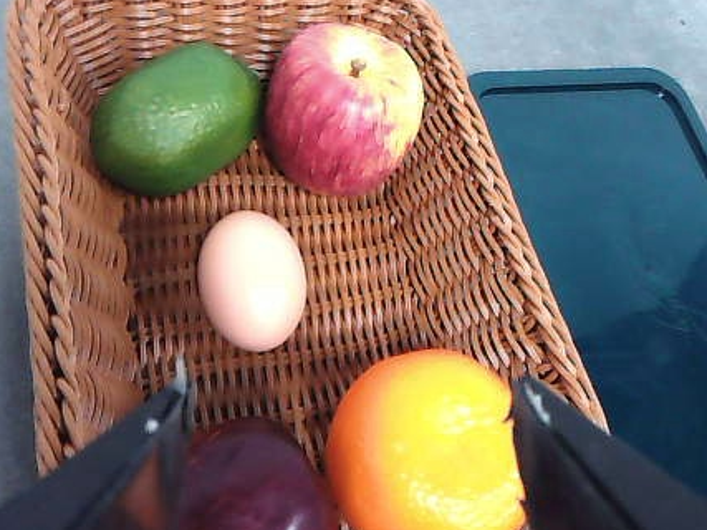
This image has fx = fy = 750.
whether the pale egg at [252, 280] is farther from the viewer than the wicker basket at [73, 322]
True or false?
True.
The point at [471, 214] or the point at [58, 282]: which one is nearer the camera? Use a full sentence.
Of the point at [58, 282] and the point at [471, 214], the one nearer the lens is the point at [58, 282].
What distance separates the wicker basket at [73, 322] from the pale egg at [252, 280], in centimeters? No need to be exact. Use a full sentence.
The pale egg at [252, 280] lies at a distance from the wicker basket at [73, 322] of about 7 cm.
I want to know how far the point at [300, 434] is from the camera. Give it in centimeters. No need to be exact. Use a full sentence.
Along the camera's viewing axis, the point at [300, 434] is 31 cm out.
